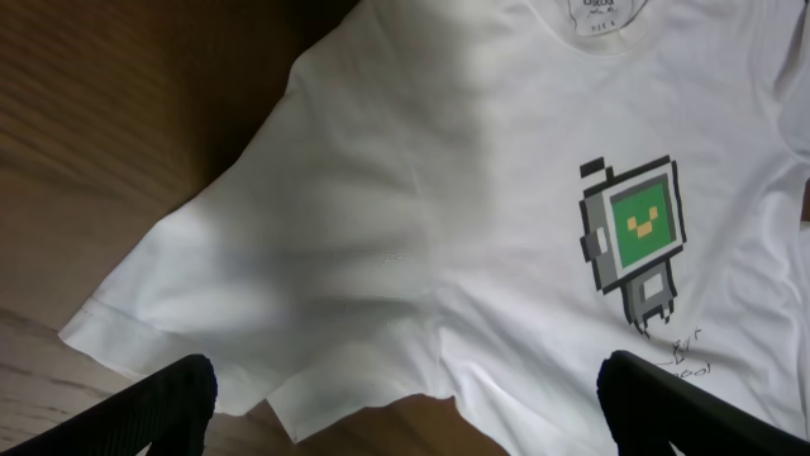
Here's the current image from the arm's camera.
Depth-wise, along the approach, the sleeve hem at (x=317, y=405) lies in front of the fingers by 0.09m.
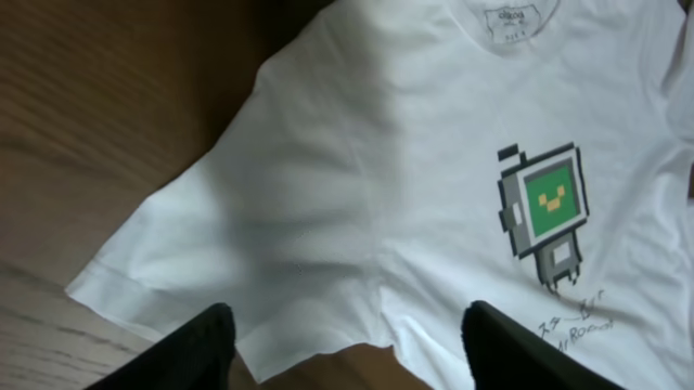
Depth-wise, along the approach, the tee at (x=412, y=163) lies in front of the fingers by 0.18m.
